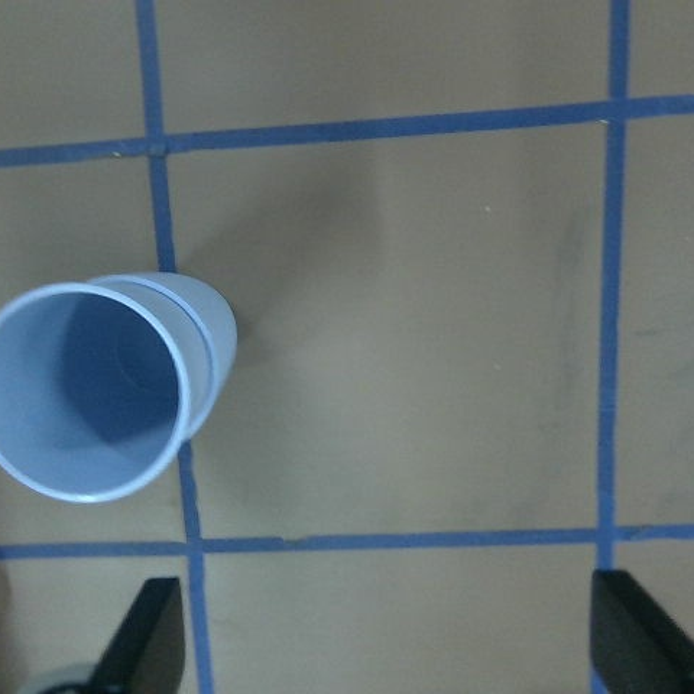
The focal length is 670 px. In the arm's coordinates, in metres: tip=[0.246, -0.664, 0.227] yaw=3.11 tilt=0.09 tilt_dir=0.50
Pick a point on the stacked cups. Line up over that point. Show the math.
Stacked cups: at (99, 391)
Where the gripper would land: (386, 393)
Offset right in the image ≈ -0.145 m
Offset up in the image ≈ 0.013 m
Image right, in the arm's axes = (cos(yaw), sin(yaw)) = (cos(3.11), sin(3.11)) = (-1.000, 0.032)
Image up, in the arm's axes = (-sin(yaw), cos(yaw)) = (-0.032, -1.000)
Move = offset right × image right + offset up × image up = -0.145 × (-1.000, 0.032) + 0.013 × (-0.032, -1.000) = (0.145, -0.018) m
Goal = tip + move = (0.246, -0.664) + (0.145, -0.018) = (0.391, -0.682) m
Length of the move = √(0.145² + (-0.018)²) = 0.146 m
Lined up to begin with (within 0.02 m)? 0.146 ≥ 0.02, so no
